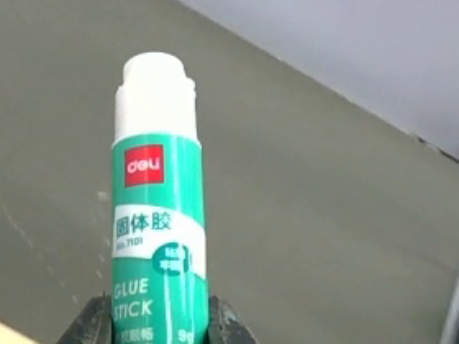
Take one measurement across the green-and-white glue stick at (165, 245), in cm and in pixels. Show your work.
Actual span: about 1.9 cm
Edges: (112, 245), (205, 245)
Apparent span = 205 - 112 = 93 px
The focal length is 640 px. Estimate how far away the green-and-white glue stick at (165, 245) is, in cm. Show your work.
Depth = focal length * actual span / apparent span = 640 * 1.9 / 93 = 13.1 cm
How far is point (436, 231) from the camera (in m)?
0.646
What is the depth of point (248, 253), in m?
0.556
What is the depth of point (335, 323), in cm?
53.6
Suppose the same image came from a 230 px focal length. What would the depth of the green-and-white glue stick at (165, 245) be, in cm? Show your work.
Depth = focal length * actual span / apparent span = 230 * 1.9 / 93 = 4.7 cm
